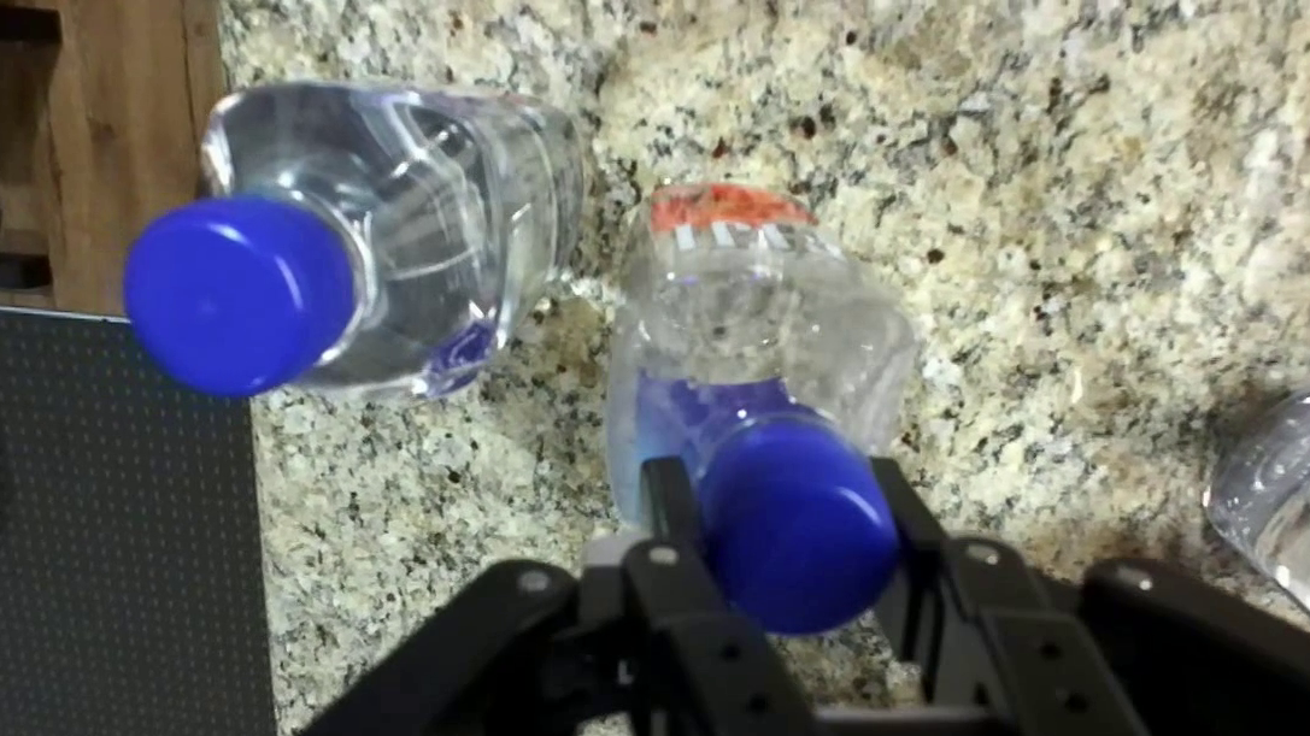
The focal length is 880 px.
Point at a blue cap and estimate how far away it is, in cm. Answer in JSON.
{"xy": [240, 275], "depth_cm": 12.9}
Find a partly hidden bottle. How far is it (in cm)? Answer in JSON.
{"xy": [1294, 492], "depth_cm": 26.9}
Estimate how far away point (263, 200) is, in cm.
13.9
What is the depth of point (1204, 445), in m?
0.307
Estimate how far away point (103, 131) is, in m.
1.183
